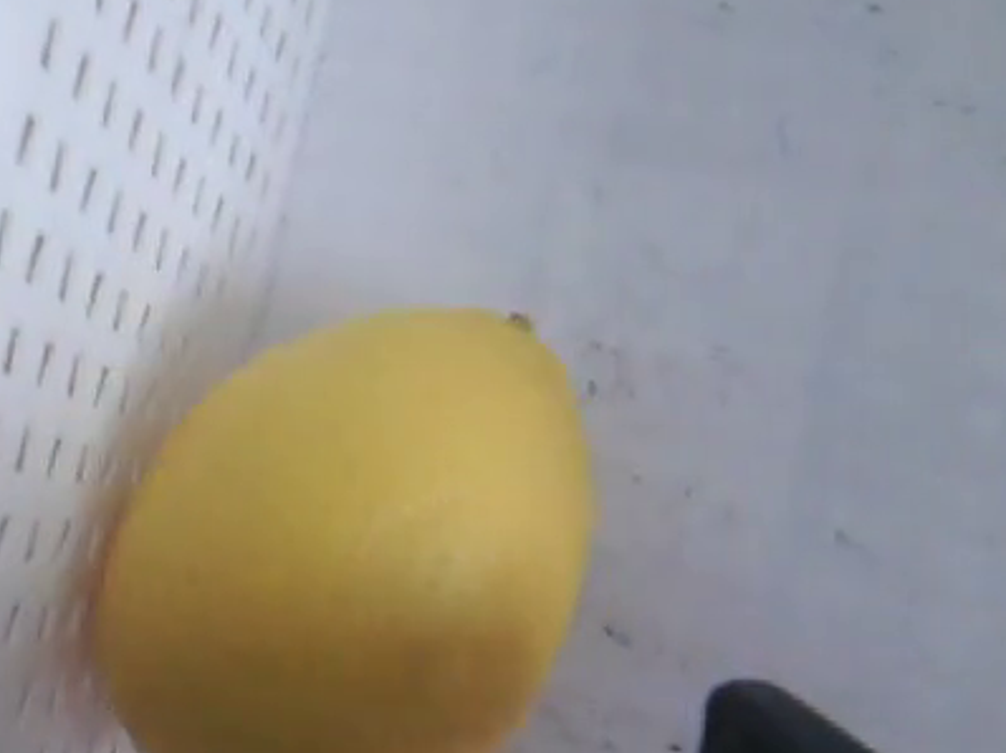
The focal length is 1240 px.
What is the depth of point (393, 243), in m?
0.19
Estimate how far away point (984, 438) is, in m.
0.17
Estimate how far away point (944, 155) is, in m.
0.18
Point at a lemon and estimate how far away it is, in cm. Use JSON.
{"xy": [350, 562], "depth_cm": 13.2}
